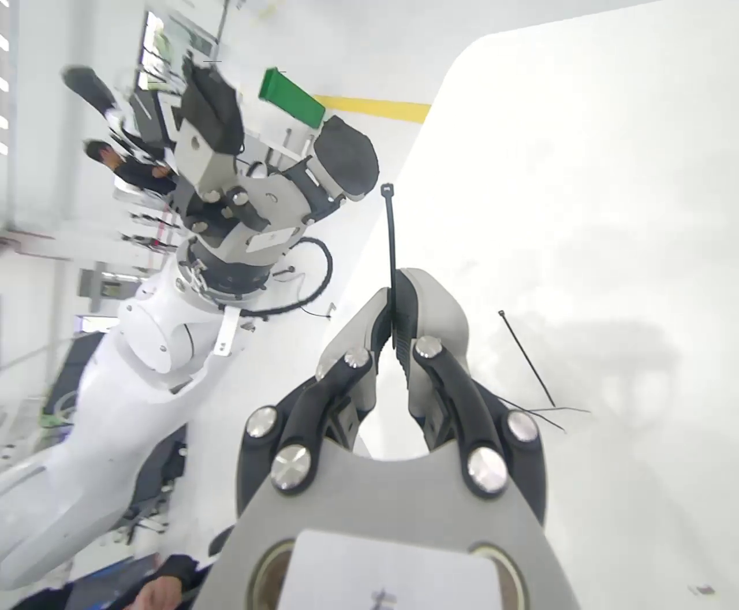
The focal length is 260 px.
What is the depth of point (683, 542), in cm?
16.7
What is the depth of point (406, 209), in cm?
41.3
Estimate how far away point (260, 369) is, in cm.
249.6
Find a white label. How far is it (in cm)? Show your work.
Location: (335, 571)
Opposite edges: (288, 570), (496, 570)
Apparent size = 496 - 288 = 208 px
Physical size ≈ 3.5 cm
Depth = focal length × physical size / apparent size = 260 × 3.5 / 208 = 4.4 cm
